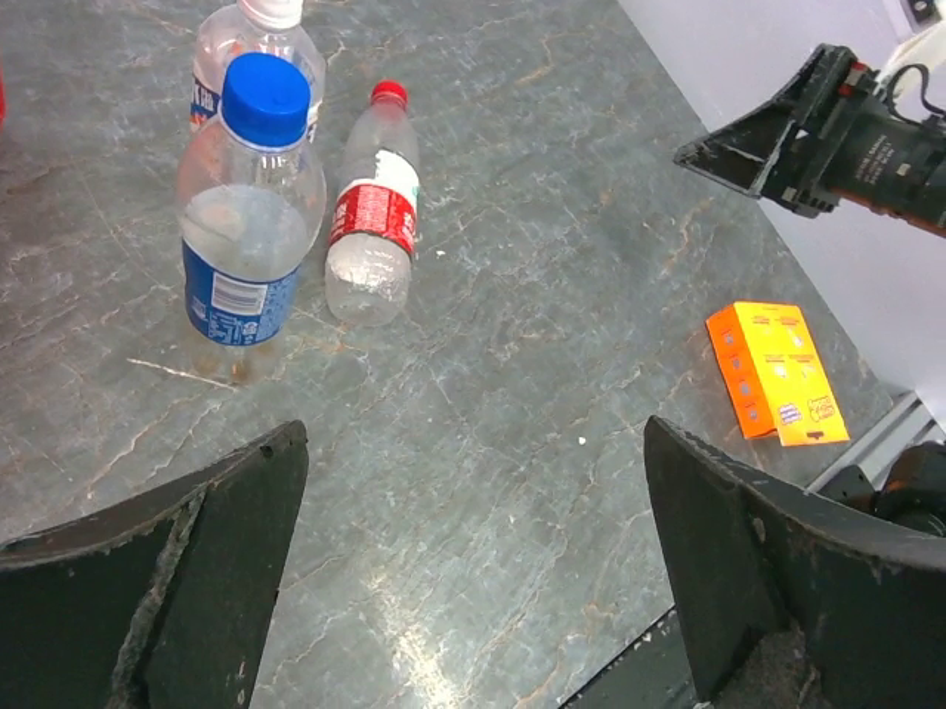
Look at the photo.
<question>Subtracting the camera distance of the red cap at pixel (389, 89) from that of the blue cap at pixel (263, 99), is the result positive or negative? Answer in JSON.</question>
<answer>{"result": "negative"}</answer>
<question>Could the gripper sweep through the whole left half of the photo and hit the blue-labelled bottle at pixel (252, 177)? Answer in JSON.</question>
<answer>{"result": "yes"}</answer>
